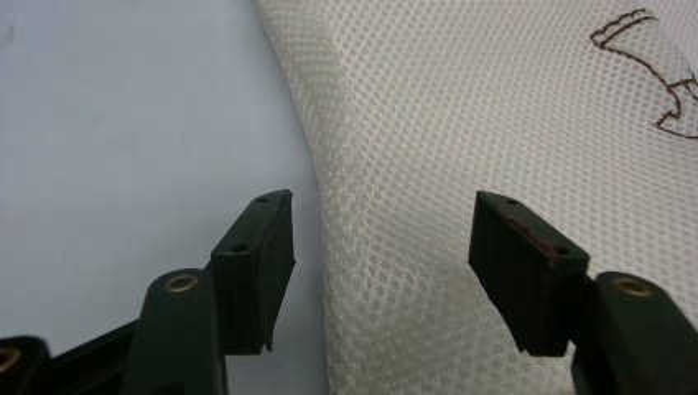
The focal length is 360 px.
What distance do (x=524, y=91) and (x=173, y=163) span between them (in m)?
0.160

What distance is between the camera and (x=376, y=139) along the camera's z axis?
0.151 m

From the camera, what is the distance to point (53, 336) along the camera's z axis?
4.15 inches

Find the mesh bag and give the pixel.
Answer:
[461, 124]

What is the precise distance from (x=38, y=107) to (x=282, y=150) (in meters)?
0.099

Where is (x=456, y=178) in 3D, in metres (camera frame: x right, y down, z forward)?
(0.044, -0.008, 0.146)

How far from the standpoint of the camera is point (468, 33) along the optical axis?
0.179 meters

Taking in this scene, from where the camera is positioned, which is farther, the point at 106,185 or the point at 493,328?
the point at 106,185

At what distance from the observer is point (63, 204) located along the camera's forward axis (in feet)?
0.407

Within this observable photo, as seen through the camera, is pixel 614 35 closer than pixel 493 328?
No

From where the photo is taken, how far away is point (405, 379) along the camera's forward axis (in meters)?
0.089

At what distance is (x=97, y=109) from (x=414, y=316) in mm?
146

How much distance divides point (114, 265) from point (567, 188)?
0.173 meters

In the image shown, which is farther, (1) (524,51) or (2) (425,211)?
(1) (524,51)

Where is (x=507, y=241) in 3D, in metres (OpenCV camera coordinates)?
(0.036, 0.010, 0.080)

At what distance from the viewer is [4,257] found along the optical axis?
114 millimetres

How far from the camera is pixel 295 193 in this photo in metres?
0.136

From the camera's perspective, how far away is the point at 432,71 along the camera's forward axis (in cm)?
17.0
